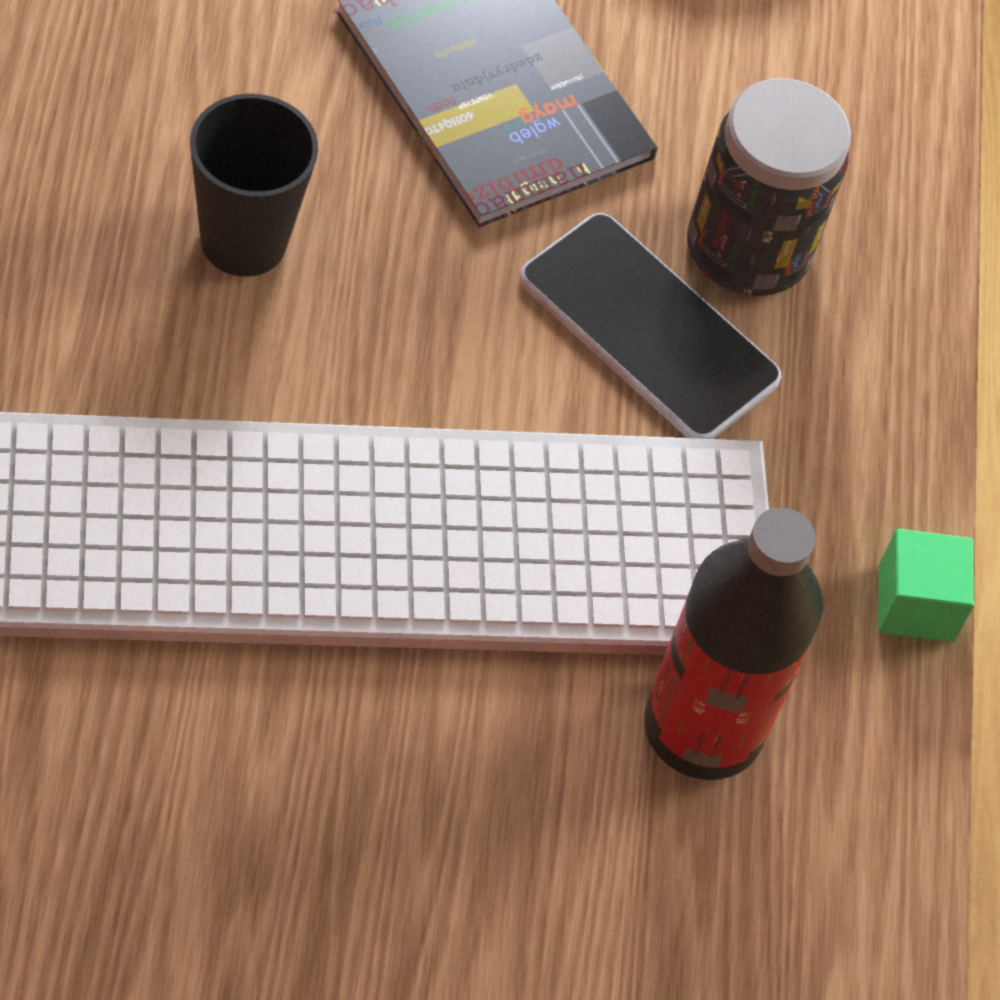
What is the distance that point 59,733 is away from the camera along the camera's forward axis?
5.178ft

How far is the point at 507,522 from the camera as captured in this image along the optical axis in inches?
65.30

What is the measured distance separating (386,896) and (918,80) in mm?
635

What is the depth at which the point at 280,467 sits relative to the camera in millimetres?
1657

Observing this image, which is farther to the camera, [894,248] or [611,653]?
[894,248]

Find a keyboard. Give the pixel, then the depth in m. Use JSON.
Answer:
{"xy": [360, 532], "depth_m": 1.643}

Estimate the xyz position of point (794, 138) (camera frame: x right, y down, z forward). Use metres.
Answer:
(0.160, -0.197, 1.692)

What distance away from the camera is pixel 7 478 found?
1.631 metres

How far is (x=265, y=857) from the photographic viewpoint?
155.8 centimetres

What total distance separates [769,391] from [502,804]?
0.302 m

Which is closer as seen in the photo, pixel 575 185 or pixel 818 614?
pixel 818 614

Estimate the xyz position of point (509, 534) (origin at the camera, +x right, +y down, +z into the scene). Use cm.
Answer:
(0.5, 1.8, 165.5)

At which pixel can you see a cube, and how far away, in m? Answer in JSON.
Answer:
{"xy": [925, 585], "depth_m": 1.644}

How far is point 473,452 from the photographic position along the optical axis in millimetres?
1678

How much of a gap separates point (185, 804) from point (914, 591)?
1.307ft

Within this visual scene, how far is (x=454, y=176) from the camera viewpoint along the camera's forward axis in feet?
5.855

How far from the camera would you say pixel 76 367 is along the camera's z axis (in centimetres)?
169.2

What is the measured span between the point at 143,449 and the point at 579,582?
24.2cm
